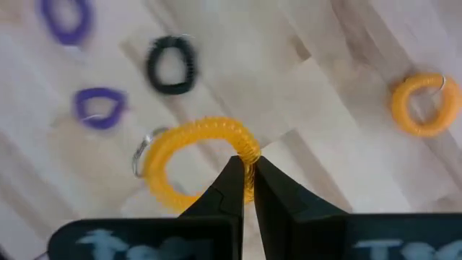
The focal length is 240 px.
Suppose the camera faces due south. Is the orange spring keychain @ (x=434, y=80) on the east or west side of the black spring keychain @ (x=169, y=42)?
West
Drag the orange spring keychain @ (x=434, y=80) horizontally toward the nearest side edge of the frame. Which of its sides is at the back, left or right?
Left
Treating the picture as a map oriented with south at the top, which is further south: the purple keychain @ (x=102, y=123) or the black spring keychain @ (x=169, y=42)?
The black spring keychain
